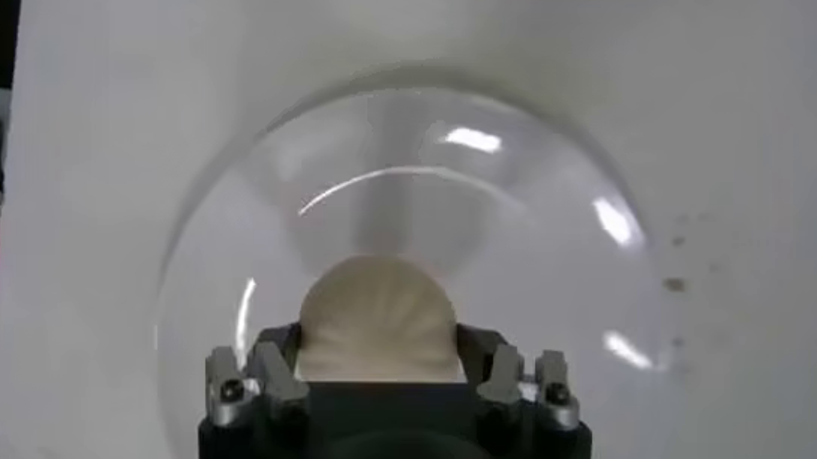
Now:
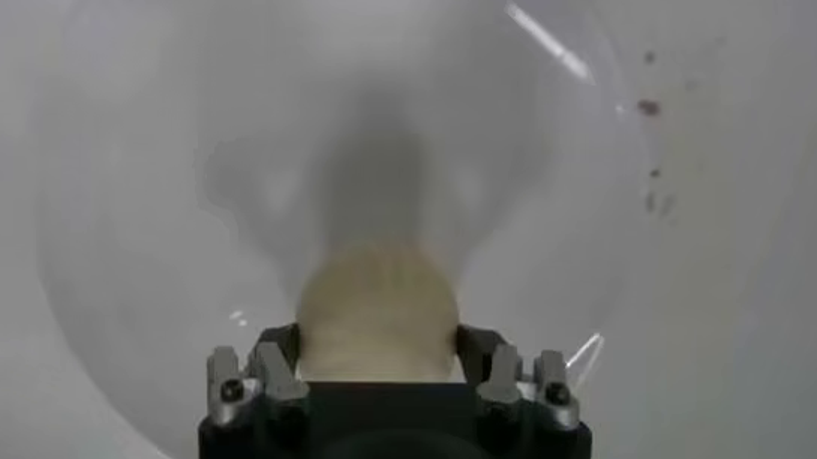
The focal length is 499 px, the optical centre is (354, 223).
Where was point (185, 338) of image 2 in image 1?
hidden
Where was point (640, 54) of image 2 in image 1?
[670, 238]
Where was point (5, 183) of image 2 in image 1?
[129, 309]
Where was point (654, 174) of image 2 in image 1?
[675, 342]
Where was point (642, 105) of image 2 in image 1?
[668, 282]
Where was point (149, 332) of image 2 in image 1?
hidden
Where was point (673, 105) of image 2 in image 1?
[696, 283]
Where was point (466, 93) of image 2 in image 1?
[518, 263]
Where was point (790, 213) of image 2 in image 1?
[797, 383]
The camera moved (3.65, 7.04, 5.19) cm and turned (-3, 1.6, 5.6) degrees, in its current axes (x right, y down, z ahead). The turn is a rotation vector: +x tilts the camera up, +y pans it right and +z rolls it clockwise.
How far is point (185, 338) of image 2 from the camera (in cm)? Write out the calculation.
In image 1: hidden, so can't triangulate
Estimated depth ~ 26.2 cm
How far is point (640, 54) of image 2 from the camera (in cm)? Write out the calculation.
In image 1: (670, 238)
Lens distortion: small
Without the rotation = (670, 238) rotated by (3, -1.6, -5.6) degrees = (650, 182)
Disparity in y = 182 - 54 = 128 px
Pixels from centre = 182 - 223 = -41 px
Depth = (focal length * move down - pixels from centre * move ahead) / disparity = (499 * 7.04 - (-41) * 5.19) / 128 = (3512.96 - (-212.79)) / 128 = 3725.75 / 128 = 29.1 cm
